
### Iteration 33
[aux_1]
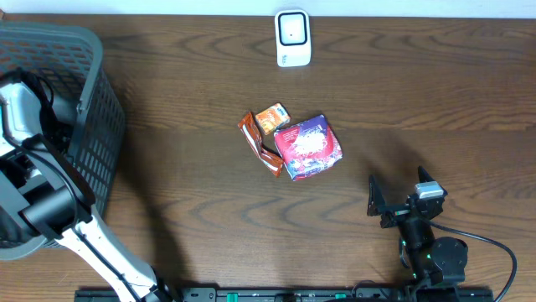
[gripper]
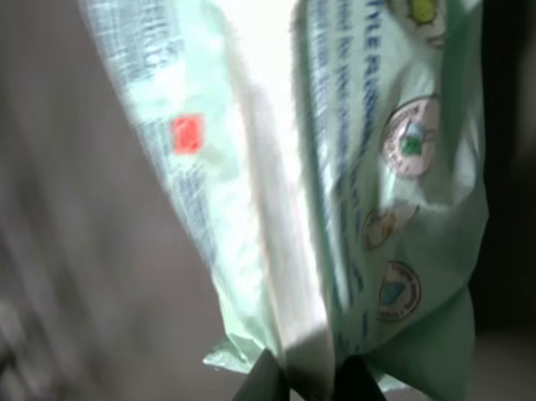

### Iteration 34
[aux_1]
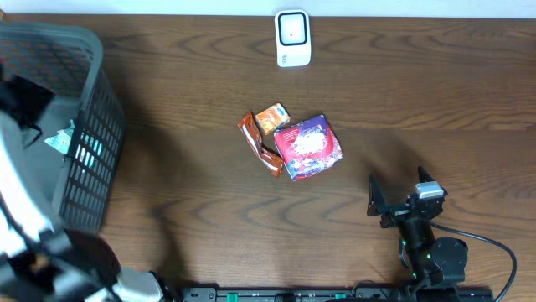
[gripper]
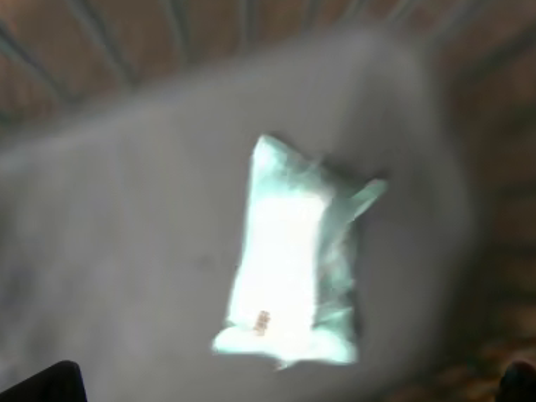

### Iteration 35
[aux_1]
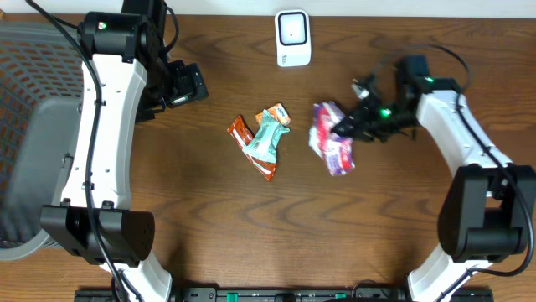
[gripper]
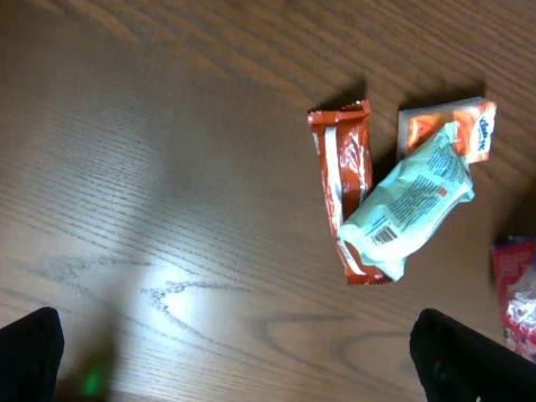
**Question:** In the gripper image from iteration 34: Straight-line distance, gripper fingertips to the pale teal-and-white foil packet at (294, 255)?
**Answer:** The fingertips are 199 mm from the pale teal-and-white foil packet at (294, 255).

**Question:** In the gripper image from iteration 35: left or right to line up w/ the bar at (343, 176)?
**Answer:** The answer is right.

